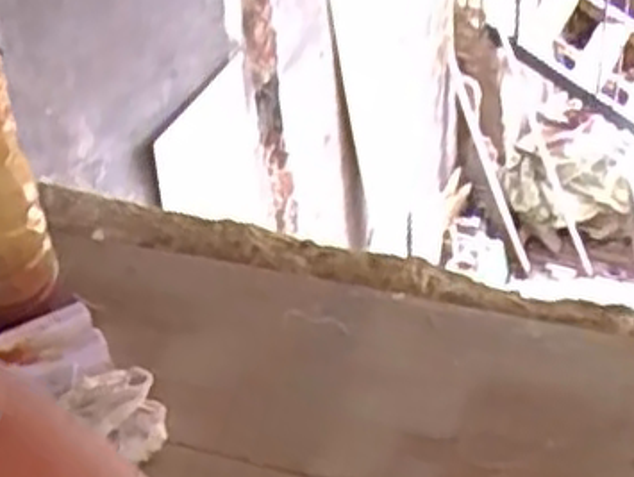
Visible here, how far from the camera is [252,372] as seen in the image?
0.85m

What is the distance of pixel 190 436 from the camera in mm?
799

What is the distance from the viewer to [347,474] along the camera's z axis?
2.524ft

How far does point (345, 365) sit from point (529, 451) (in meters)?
0.16

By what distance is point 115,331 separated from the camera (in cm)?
89.7

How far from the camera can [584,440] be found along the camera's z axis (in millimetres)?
774

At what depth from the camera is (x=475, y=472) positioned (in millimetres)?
753

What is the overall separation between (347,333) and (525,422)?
0.542ft

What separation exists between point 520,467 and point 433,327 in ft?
0.50

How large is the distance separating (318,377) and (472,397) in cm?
11.6

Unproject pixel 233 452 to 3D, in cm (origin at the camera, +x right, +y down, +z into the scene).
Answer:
(-5.8, 14.9, 78.6)

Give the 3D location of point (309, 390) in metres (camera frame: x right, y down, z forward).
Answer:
(-0.005, 0.111, 0.831)

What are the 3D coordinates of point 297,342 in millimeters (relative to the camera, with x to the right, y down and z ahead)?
(-15, 80, 874)

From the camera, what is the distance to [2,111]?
82.6cm

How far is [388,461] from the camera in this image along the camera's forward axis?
772mm

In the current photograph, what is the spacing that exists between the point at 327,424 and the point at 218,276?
0.693ft

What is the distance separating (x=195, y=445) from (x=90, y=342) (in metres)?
0.13

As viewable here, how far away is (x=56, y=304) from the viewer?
0.91 m
